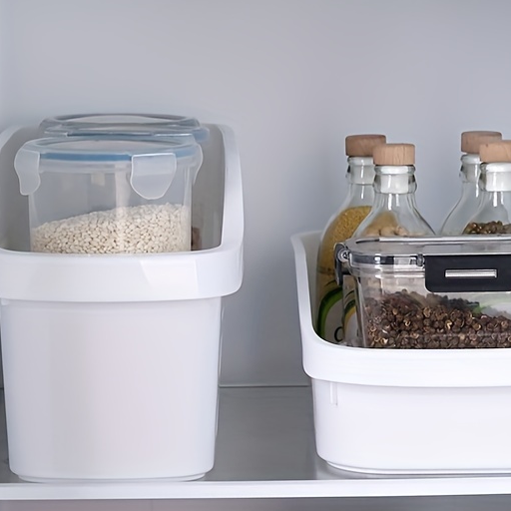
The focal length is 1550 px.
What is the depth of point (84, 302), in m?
0.982
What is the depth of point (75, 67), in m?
1.222
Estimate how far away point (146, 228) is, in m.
1.006
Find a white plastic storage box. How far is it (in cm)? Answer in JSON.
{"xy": [109, 332], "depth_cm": 99.0}
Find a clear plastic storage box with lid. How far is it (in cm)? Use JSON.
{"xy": [463, 289], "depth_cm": 99.5}
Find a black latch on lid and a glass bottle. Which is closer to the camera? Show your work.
Black latch on lid: at (471, 272), depth ≈ 99.4 cm
Glass bottle: at (342, 233), depth ≈ 113.2 cm
Comparison: 99.4 < 113.2
Answer: black latch on lid
